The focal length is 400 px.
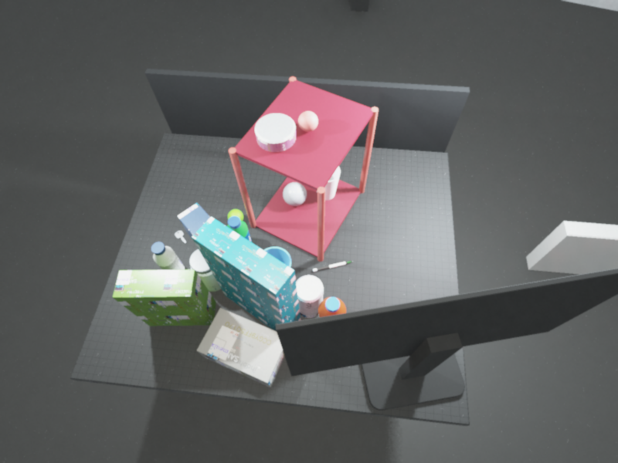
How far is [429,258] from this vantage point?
1060 millimetres

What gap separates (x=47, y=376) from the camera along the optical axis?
1510 millimetres

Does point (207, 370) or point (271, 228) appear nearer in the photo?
point (207, 370)

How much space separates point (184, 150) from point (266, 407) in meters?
0.946

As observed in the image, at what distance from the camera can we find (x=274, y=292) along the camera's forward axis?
27.08 inches

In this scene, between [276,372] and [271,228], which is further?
[271,228]

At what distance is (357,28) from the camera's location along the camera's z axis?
2.526 m

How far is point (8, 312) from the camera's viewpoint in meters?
1.639

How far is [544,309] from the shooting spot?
644 mm

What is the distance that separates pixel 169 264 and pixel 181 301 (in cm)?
17.9

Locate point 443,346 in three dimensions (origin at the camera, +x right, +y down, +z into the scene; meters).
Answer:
(0.228, 0.194, 0.672)

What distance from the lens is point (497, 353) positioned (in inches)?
59.87

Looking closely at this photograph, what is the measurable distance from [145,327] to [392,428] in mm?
932

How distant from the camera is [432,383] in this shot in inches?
35.27

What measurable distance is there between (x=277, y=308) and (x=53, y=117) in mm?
2111

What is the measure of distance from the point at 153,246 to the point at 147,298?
0.169m

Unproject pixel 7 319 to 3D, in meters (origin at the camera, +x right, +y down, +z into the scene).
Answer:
(-1.233, 0.362, 1.625)

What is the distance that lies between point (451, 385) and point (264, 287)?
1.670ft

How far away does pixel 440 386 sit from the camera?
89.2 cm

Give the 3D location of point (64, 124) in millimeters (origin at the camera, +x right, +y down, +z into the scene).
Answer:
(-1329, -582, 2161)
